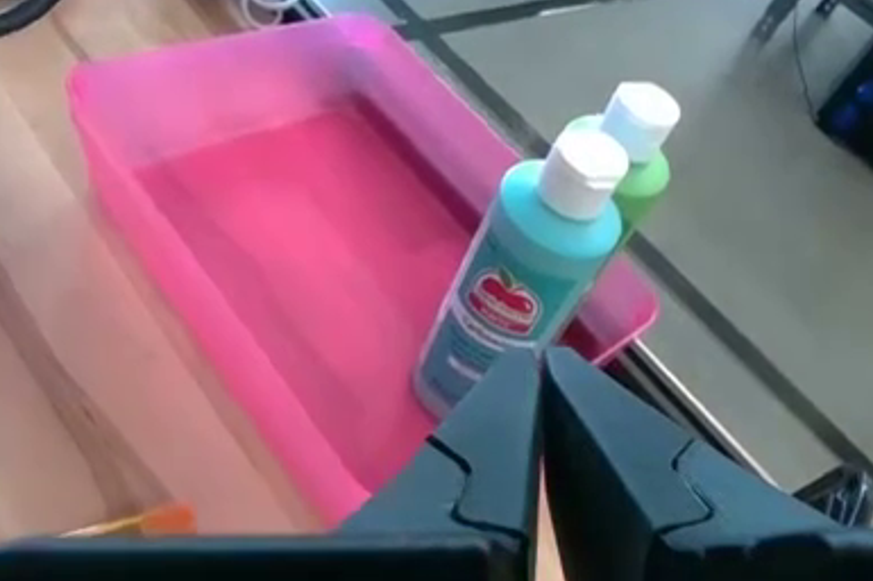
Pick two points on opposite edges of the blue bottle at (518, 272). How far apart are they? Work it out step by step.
True size ≈ 4.7 cm
Edges: (469, 248), (576, 302)
Apparent size = √((576 − 469)² + (302 − 248)²) = 120 px
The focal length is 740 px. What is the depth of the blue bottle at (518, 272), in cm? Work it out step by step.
Distance from the camera = focal length × true size / apparent size = 740 × 4.7 / 120 = 29.0 cm
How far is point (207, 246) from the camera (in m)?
0.383
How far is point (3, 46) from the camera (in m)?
0.422
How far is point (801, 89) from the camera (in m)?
2.689
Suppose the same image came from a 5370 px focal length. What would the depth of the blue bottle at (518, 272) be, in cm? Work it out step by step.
Distance from the camera = focal length × true size / apparent size = 5370 × 4.7 / 120 = 210.3 cm
